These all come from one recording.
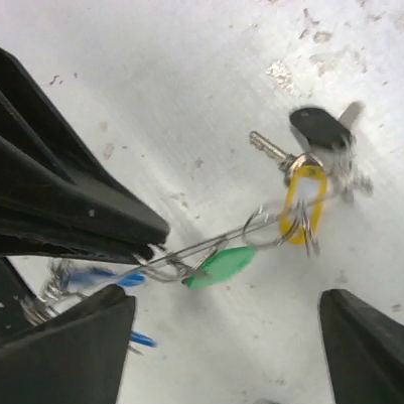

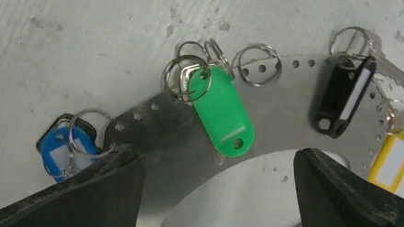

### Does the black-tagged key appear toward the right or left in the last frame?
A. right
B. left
A.

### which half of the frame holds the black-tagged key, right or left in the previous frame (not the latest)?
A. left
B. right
B.

